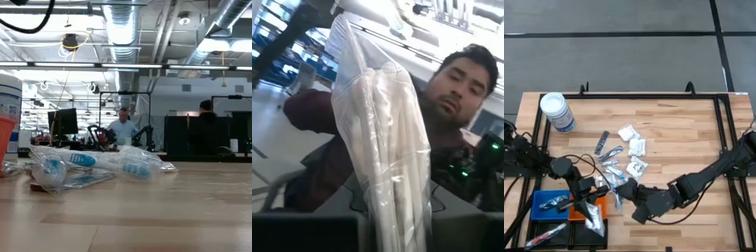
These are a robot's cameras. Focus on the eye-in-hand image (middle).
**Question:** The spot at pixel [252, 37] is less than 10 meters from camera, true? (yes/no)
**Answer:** Yes

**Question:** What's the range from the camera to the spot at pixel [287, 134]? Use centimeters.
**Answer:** 331.4

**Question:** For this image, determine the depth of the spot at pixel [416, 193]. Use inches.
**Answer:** 2.7

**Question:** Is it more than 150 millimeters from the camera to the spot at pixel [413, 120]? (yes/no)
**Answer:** No

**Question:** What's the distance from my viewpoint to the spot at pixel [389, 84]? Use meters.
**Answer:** 0.083

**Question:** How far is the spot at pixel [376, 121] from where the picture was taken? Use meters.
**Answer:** 0.077

